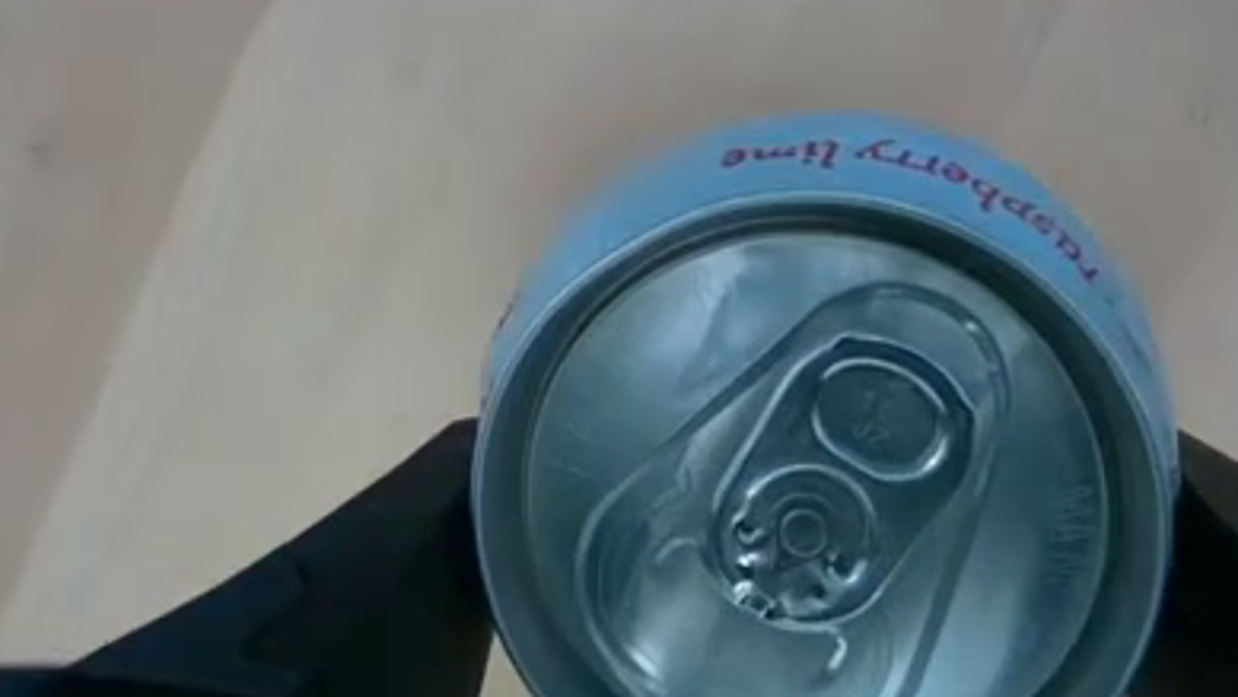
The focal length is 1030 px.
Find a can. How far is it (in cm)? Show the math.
Pixel: (829, 447)
Opposite edges: (475, 475), (1175, 475)
Apparent size = 1175 - 475 = 700 px
Actual size ≈ 5.5 cm
Distance = focal length * actual size / apparent size = 1030 * 5.5 / 700 = 8.1 cm
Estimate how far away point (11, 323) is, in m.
0.22
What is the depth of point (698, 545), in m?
0.09
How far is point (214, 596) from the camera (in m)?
0.07
